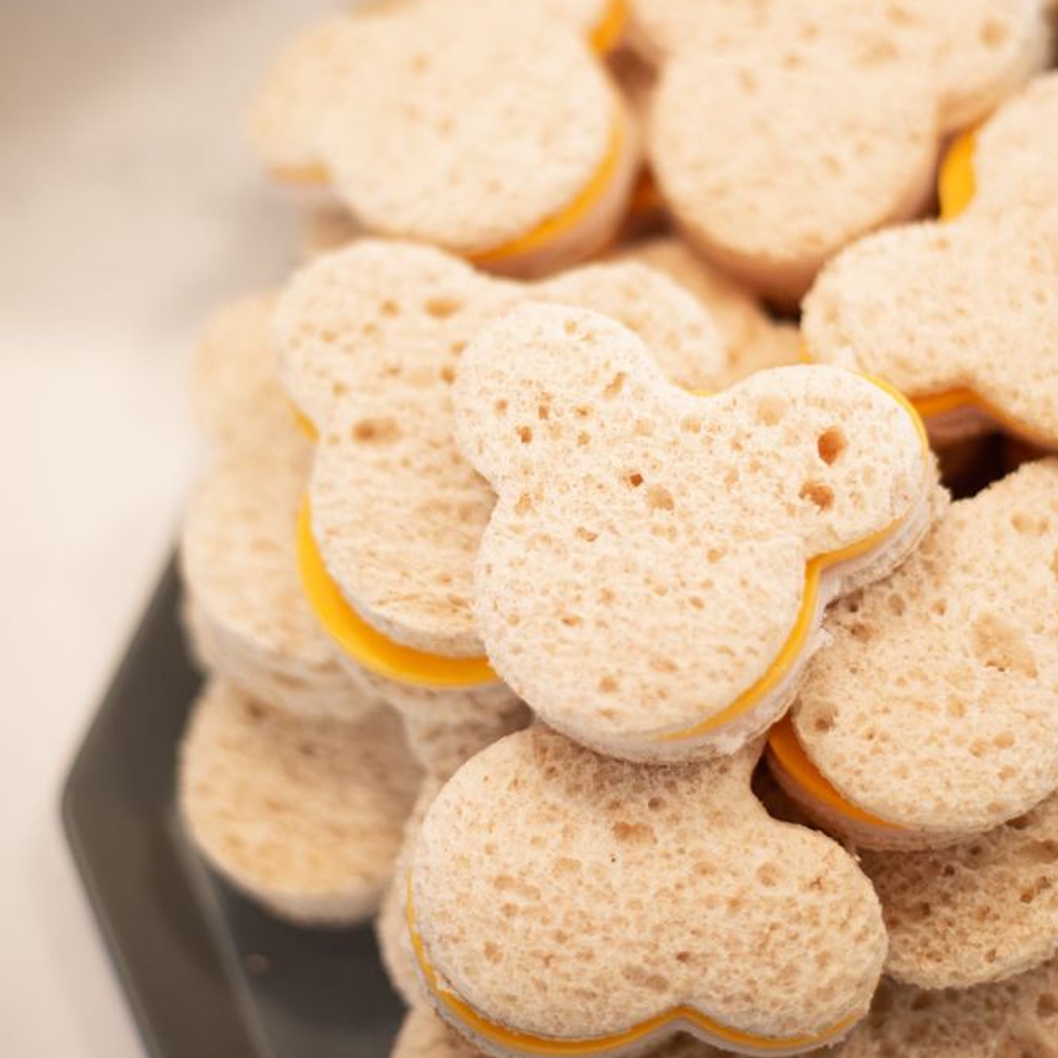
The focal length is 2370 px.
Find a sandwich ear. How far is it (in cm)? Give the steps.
Location: (362, 321)
Opposite edges: (281, 380), (450, 256)
Apparent span = √((450 − 281)² + (380 − 256)²) = 210 px
Physical span ≈ 3.3 cm
Depth = focal length × physical span ÷ apparent span = 2370 × 3.3 ÷ 210 = 37.2 cm
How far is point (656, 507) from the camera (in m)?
0.334
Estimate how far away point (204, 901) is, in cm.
40.0
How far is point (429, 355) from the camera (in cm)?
36.7
